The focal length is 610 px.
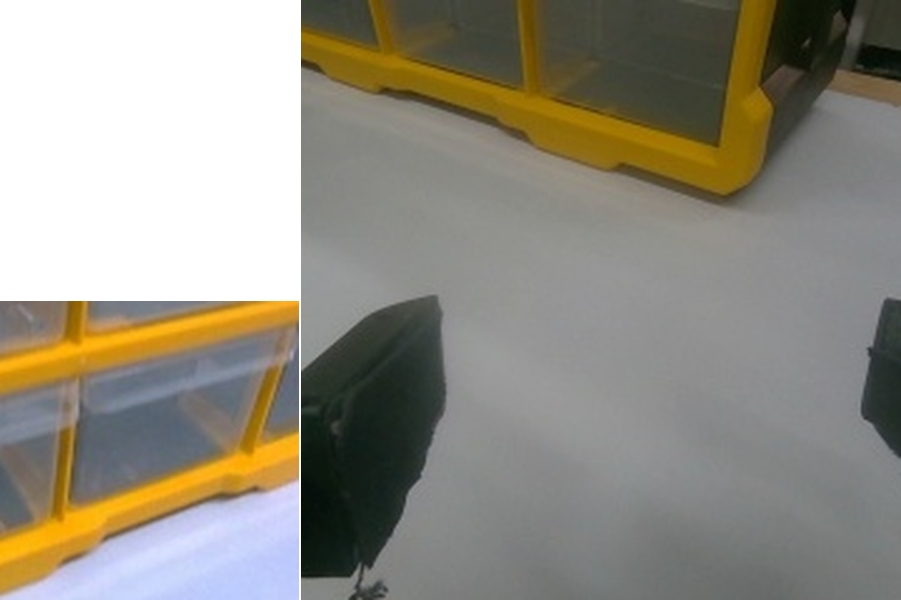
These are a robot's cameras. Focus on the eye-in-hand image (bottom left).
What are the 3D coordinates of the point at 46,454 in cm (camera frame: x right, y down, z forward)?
(-4.5, 0.2, 26.2)

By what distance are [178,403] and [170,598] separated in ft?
0.30

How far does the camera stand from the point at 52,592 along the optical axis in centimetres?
28.8

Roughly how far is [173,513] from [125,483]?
47 mm

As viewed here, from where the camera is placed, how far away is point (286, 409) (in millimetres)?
358

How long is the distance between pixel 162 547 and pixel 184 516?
0.093ft

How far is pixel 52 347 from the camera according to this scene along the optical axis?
228 millimetres

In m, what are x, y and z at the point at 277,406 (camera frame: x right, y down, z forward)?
(0.068, -0.024, 0.352)

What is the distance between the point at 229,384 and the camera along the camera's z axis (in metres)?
0.31

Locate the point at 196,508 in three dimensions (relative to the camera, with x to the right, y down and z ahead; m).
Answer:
(0.024, 0.032, 0.351)

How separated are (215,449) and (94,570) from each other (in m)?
0.09

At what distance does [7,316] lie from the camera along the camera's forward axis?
0.21 meters

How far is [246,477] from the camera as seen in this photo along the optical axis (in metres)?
0.35

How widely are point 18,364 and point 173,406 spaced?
0.10m

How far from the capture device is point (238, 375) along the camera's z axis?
0.939ft

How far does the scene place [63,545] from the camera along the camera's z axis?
286mm

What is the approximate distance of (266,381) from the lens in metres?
0.33
